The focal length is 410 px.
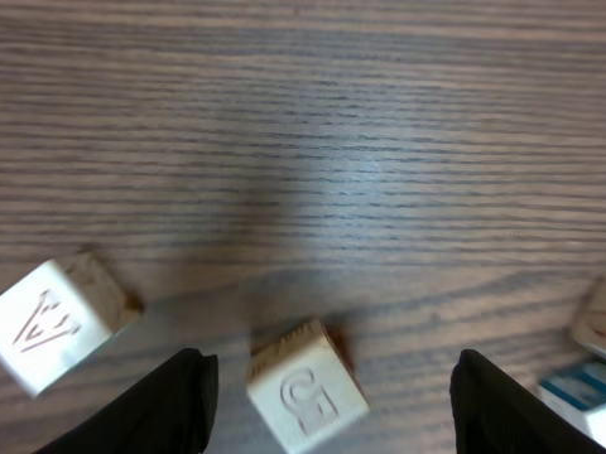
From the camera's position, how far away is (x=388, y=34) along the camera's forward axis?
0.522 feet

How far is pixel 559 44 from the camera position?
16.2cm

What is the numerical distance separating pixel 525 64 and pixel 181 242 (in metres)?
0.154

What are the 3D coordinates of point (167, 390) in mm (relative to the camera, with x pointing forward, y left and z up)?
(77, 25, -30)

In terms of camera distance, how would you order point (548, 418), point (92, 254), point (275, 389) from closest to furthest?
point (548, 418) < point (275, 389) < point (92, 254)

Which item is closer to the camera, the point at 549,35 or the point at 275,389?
the point at 275,389

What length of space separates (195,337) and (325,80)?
0.111 meters

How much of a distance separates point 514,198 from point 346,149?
2.81 inches

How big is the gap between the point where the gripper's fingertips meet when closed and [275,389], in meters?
0.039

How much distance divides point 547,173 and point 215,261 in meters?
0.138

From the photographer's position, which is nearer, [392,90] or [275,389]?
[275,389]

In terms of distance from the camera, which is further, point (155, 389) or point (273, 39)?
point (273, 39)

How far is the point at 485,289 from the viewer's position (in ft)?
0.532

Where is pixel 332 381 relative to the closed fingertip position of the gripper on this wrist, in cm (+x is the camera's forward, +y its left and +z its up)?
(3.4, -0.6, -1.5)

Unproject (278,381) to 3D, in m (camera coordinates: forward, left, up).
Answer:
(0.129, 0.008, -0.049)

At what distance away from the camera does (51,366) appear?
12.6 centimetres

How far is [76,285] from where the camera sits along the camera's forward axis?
129mm

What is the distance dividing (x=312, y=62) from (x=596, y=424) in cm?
16.5

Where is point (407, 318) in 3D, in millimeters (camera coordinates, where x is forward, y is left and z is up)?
(161, -41, -36)

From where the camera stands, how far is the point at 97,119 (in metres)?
0.155

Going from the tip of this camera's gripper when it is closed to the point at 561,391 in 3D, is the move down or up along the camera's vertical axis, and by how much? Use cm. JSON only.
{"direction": "down", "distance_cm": 2.9}

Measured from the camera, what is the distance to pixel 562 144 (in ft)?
0.534

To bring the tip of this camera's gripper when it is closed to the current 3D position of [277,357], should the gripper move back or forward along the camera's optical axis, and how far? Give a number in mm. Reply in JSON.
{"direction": "forward", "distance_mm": 43}

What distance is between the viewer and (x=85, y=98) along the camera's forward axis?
0.155 metres

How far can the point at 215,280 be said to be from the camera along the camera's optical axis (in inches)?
6.21

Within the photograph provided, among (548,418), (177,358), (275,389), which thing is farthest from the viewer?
(275,389)

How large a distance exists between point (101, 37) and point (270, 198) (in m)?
0.087
